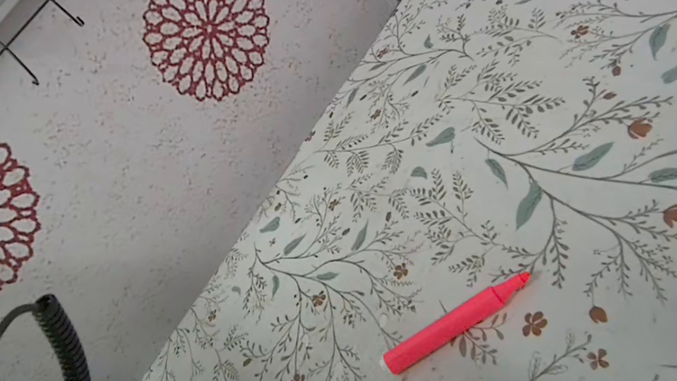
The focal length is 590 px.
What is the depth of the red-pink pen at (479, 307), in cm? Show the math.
Physical size ~ 11.8 cm
Edges: (387, 367), (530, 275)
Apparent size = sqrt((530 - 387)**2 + (367 - 275)**2) = 170 px
Distance = focal length * physical size / apparent size = 590 * 11.8 / 170 = 41.0 cm
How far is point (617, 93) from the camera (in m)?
0.44
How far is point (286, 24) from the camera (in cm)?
79.9
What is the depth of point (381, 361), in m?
0.43
